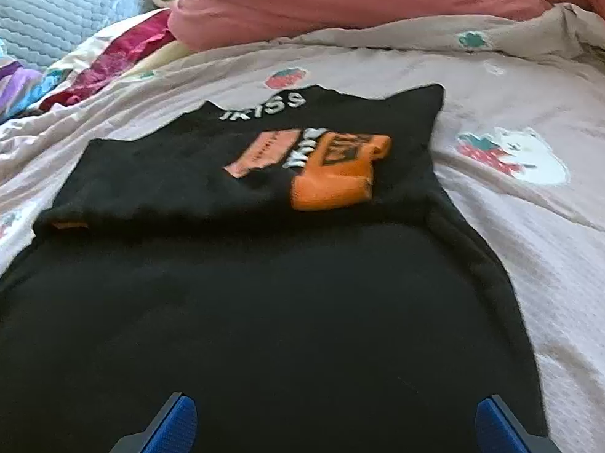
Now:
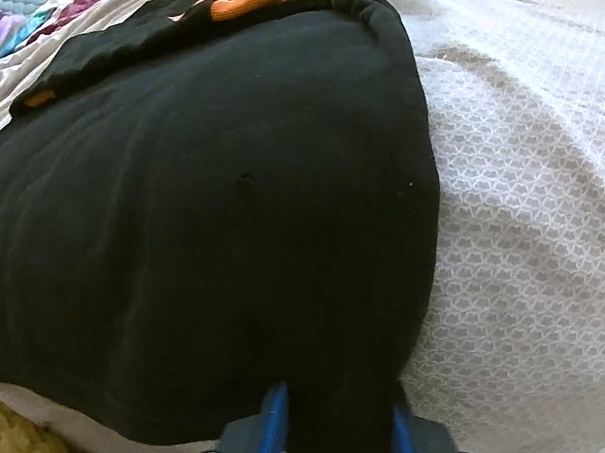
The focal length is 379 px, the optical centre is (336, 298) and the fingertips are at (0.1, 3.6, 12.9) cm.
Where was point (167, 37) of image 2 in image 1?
[238, 214]
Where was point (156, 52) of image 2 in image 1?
[222, 229]
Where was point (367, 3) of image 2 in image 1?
[479, 257]
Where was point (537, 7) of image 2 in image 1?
out of view
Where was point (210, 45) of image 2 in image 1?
[291, 245]
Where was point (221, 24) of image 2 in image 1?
[301, 215]
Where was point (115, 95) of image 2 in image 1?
[190, 297]
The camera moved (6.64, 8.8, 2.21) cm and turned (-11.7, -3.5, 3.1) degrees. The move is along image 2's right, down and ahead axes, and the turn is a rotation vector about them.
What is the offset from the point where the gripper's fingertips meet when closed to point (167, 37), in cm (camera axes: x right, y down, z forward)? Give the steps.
In image 1: (238, 214)
Lens distortion: too large to triangulate
Depth ≈ 20.0 cm
Right of the camera ≈ -11.9 cm
Down from the camera ≈ -18.4 cm
From the fingertips = (right, down, depth) − fingertips = (-11.9, -18.4, 20.0) − (0.1, 3.6, 12.9) = (-12.0, -22.0, 7.1) cm
Between the fingers? no
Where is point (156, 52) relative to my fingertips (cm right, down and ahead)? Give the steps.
In image 1: (222, 229)
Lens distortion: too large to triangulate
Depth ≈ 20.6 cm
Right of the camera ≈ -12.9 cm
Down from the camera ≈ -17.6 cm
From the fingertips = (right, down, depth) − fingertips = (-12.9, -17.6, 20.6) − (0.1, 3.6, 12.9) = (-13.0, -21.2, 7.7) cm
Between the fingers? no
